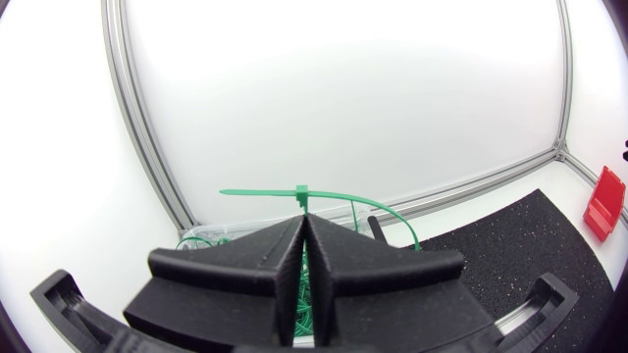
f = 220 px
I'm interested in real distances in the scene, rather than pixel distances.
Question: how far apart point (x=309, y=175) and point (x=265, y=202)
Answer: 12.0cm

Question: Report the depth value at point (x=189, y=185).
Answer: 45.6cm

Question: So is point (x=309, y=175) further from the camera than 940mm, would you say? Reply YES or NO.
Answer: NO

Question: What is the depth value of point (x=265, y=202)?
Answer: 48.5cm

